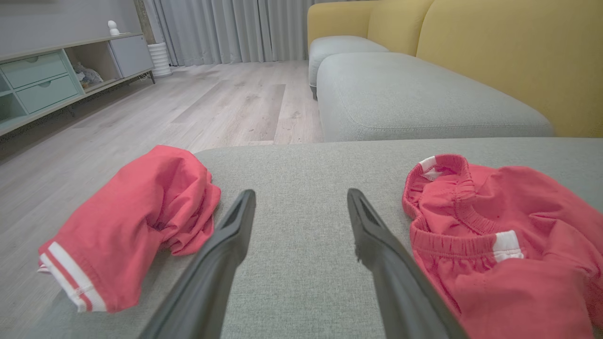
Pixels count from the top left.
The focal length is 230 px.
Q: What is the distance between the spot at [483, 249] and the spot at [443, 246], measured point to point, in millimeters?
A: 28 millimeters
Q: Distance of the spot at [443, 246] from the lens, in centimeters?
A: 17.4 centimeters
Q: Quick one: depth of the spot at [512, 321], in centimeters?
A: 12.0 centimeters
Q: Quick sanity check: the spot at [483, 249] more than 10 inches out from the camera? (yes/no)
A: No
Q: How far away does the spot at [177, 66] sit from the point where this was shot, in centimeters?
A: 341.1 centimeters
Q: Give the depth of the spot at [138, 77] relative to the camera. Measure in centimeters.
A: 266.3 centimeters
